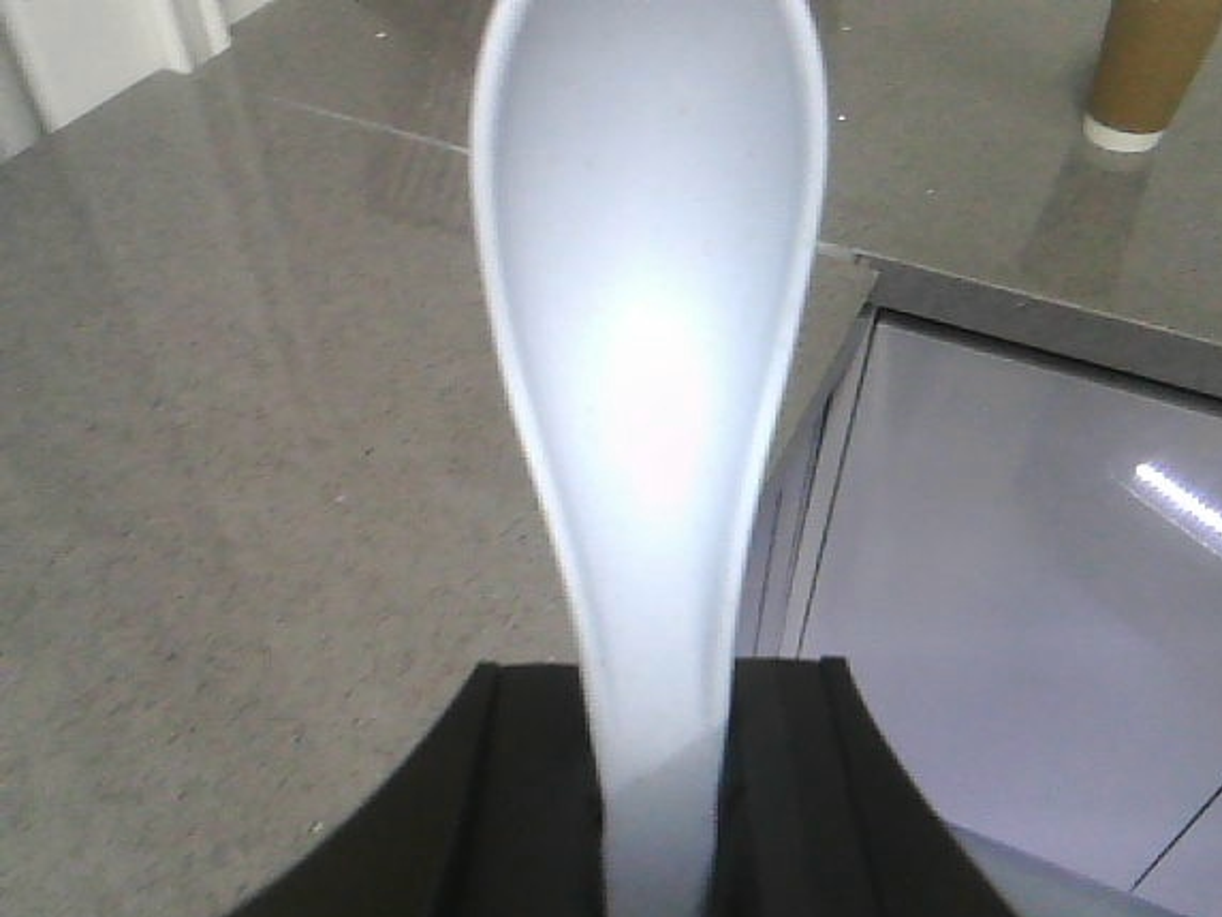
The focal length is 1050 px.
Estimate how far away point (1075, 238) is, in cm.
73.5
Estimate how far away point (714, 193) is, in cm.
10.5
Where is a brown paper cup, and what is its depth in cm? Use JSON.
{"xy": [1156, 43], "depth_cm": 74.7}
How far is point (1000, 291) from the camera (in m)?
0.697
